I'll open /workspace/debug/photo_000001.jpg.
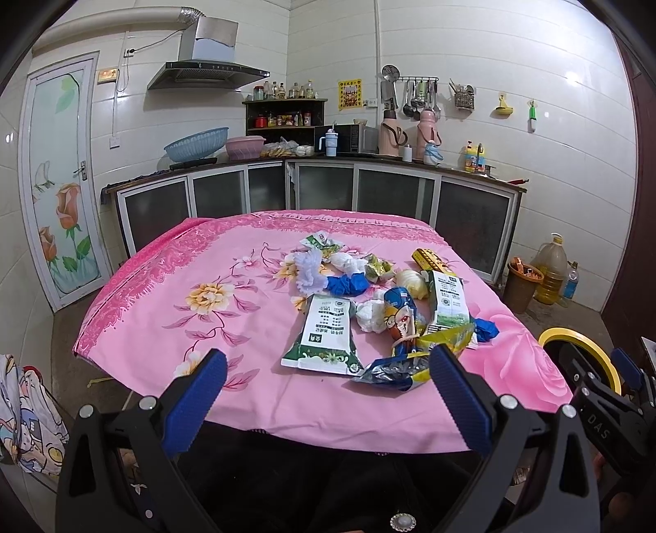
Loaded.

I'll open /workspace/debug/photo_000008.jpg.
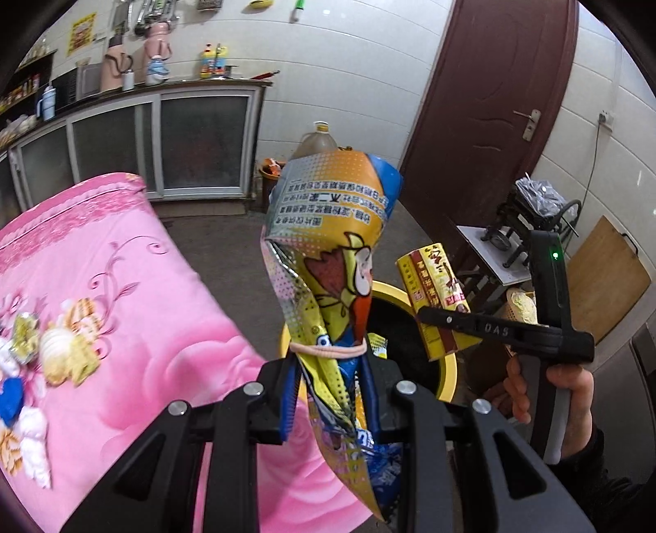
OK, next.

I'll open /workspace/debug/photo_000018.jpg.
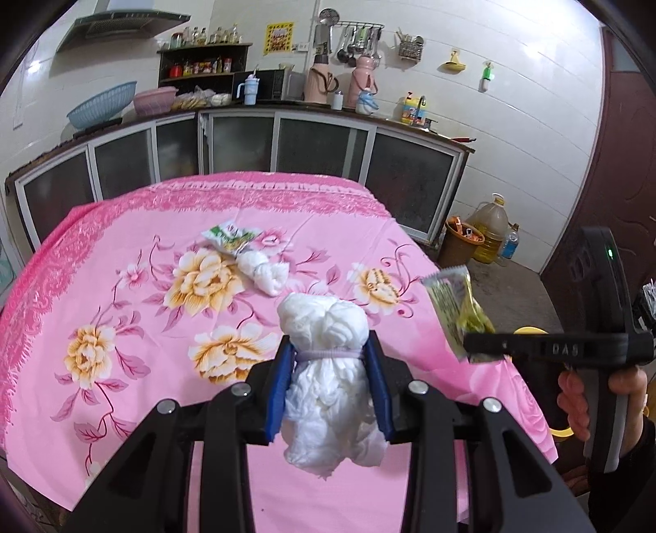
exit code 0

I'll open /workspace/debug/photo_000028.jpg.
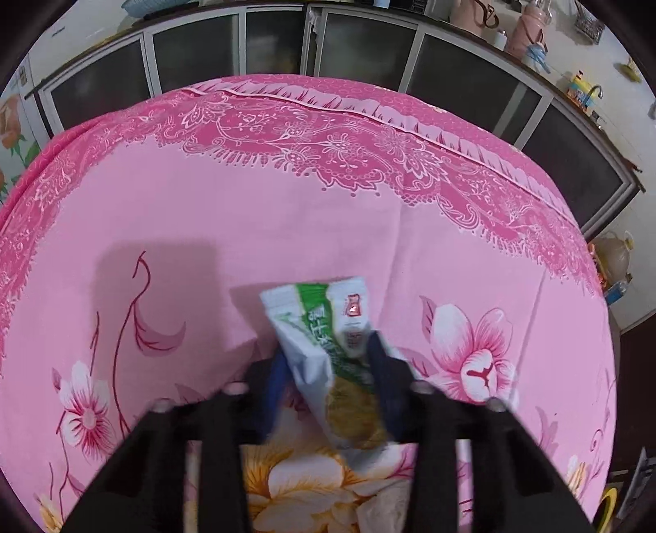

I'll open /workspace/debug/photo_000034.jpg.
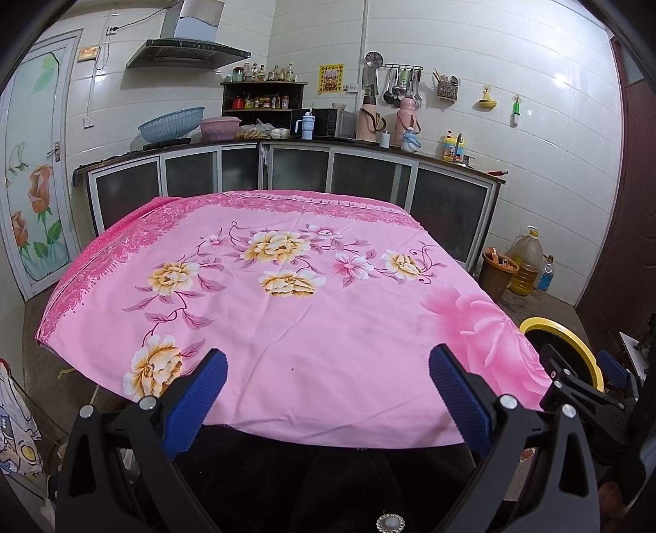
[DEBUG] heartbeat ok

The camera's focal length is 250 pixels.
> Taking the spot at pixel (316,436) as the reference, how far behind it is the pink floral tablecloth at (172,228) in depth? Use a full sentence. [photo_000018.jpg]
The front-to-back separation from the spot at pixel (316,436) back to the pink floral tablecloth at (172,228) is 33.4 cm.
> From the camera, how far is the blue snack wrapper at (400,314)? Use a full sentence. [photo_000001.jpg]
The range from the camera to the blue snack wrapper at (400,314) is 31.6 cm.
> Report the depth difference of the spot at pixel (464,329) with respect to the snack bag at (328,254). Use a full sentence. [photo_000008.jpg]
The distance from the camera to the spot at pixel (464,329) exceeds that to the snack bag at (328,254) by 10.1 cm.
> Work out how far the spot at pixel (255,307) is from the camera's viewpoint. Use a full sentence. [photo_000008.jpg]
Seen from the camera, the spot at pixel (255,307) lies at a depth of 93.3 cm.
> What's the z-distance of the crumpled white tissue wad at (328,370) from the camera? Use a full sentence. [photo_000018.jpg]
From the lens, the crumpled white tissue wad at (328,370) is about 9.4 cm away.
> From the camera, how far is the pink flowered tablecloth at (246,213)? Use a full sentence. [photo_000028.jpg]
Measured from the camera, the pink flowered tablecloth at (246,213) is 15.5 cm away.
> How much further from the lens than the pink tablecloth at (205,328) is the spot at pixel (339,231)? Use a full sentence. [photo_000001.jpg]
The additional distance from the camera to the spot at pixel (339,231), beyond the pink tablecloth at (205,328), is 39.5 cm.
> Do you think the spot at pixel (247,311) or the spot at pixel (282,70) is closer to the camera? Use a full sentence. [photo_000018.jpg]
Checking the spot at pixel (247,311) against the spot at pixel (282,70), the one with less depth is the spot at pixel (247,311).
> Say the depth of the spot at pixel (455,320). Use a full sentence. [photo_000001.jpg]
The depth of the spot at pixel (455,320) is 32.5 cm.
